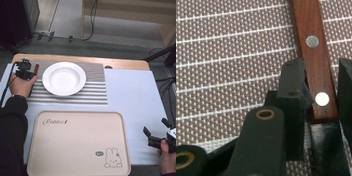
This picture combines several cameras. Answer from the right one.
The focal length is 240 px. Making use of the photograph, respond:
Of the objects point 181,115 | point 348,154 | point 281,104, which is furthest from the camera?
point 181,115

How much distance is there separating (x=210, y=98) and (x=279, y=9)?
5.9 centimetres

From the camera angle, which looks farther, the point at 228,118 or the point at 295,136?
the point at 228,118

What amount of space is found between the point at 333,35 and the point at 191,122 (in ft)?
0.267

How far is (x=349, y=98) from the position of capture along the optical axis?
0.079 m

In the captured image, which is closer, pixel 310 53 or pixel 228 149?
pixel 228 149

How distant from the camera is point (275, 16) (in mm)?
124

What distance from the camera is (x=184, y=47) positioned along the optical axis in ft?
0.410

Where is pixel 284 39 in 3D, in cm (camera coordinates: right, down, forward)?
(1.1, -2.5, 12.0)

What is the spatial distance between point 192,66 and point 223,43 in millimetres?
19

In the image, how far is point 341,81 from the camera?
3.48 inches

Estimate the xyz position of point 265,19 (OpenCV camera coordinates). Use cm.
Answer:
(0.1, -3.6, 12.4)

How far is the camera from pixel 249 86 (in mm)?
115

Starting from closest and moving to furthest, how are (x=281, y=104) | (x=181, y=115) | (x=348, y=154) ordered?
(x=281, y=104) < (x=348, y=154) < (x=181, y=115)

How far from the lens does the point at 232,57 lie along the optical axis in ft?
0.394

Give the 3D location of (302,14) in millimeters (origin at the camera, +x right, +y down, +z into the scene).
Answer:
(18, -33, 102)

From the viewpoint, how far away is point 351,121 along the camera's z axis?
0.253ft

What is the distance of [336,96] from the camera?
0.094 meters

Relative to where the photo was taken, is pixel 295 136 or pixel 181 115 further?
pixel 181 115

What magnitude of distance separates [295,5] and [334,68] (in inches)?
1.36

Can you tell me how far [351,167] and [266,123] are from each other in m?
0.053

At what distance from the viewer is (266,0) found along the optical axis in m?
0.127

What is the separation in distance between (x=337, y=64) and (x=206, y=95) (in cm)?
6.5
